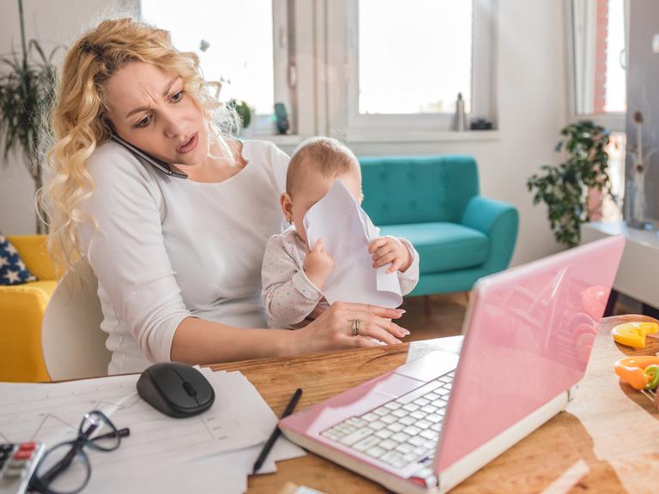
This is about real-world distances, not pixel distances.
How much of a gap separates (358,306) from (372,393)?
0.90 ft

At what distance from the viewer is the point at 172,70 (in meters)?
1.22

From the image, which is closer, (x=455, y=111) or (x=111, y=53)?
(x=111, y=53)

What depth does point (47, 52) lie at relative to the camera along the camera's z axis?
3.97 meters

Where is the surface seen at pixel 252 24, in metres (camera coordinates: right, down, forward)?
(-0.49, -1.41, 4.22)

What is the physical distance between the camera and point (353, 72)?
14.4 feet

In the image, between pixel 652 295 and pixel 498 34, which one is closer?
pixel 652 295

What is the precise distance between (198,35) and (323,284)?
3352 mm

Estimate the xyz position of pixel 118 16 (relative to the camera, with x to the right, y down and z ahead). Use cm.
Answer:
(-40, -44, 126)

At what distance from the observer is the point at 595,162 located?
386 centimetres

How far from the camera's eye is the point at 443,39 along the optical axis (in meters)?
4.57

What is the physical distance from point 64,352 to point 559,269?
2.89 ft

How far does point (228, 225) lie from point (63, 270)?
335 millimetres

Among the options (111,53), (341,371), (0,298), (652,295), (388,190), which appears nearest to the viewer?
(341,371)

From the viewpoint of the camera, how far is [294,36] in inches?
168

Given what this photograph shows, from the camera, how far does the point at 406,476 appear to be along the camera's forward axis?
2.02 ft

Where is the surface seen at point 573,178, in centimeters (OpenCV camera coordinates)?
(145, -40, 393)

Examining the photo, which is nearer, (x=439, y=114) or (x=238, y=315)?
(x=238, y=315)

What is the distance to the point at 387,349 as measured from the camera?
3.29ft

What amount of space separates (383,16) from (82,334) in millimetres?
3688

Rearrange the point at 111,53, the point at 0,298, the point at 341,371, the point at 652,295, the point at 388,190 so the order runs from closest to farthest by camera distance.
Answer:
the point at 341,371 → the point at 111,53 → the point at 0,298 → the point at 652,295 → the point at 388,190

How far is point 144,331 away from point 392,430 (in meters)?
0.57

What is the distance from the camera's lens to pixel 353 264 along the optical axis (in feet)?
3.89
